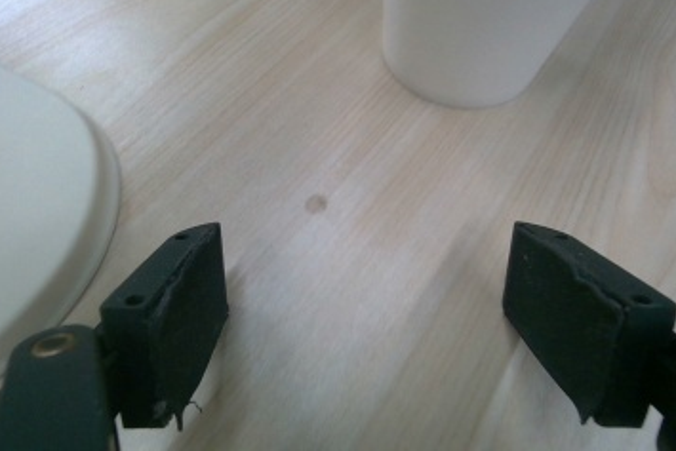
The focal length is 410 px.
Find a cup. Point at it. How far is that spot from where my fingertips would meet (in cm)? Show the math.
Where the fingertips would meet: at (361, 250), depth: about 11.4 cm
Cup: at (477, 40), depth: about 11.9 cm
Forward = object depth - fingertip depth = 11.9 - 11.4 = 0.5 cm
Right of the fingertips: about 3.4 cm
Down from the fingertips: about -6.0 cm
Total distance = sqrt(forward^2 + right^2 + down^2) = sqrt(0.5^2 + 3.4^2 + (-6.0)^2) = 6.9 cm
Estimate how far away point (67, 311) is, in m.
0.11
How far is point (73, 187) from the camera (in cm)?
11.7
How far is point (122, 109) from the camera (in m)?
0.14
